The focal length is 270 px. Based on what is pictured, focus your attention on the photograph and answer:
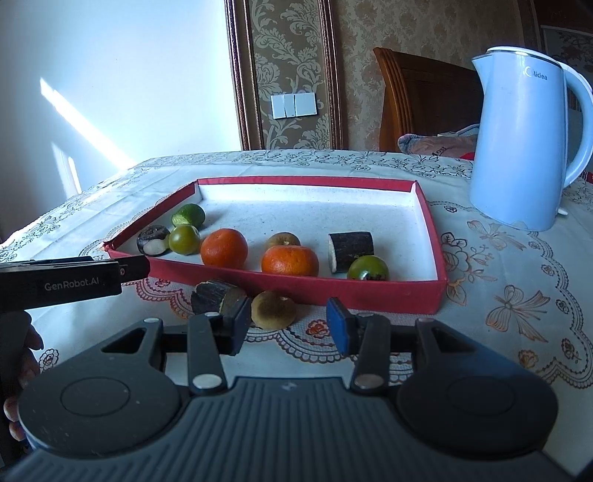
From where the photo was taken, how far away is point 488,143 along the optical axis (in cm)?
28.2

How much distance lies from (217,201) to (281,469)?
0.392 m

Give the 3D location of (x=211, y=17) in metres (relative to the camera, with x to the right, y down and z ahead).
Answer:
(-0.274, -0.776, 0.734)

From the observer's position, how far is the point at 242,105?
0.891m

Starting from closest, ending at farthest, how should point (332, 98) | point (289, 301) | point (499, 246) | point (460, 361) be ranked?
point (460, 361) → point (289, 301) → point (499, 246) → point (332, 98)

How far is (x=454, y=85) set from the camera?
113.9cm

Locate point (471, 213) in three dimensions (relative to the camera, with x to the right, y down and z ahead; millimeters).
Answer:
(241, -28, 304)

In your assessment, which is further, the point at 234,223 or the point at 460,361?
the point at 234,223

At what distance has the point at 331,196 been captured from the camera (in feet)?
1.159

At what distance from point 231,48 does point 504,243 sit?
958 millimetres

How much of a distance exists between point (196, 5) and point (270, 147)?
0.643 meters

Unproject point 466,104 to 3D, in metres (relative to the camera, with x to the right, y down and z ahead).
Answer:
(1.003, -0.733, 1.193)

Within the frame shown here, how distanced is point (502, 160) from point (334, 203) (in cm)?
23.6

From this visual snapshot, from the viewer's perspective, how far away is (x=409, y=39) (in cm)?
103.7

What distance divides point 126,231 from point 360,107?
3.678 feet

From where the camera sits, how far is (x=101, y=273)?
5.11 inches

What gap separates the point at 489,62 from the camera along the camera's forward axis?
231mm

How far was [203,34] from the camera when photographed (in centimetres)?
76.1

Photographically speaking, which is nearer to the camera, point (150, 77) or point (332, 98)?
point (150, 77)

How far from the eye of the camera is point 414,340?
3.09 inches

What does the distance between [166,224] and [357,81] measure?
1.073 metres

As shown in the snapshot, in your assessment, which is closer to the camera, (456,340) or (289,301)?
(456,340)

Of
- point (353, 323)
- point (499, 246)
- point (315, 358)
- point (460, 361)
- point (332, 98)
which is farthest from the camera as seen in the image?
point (332, 98)
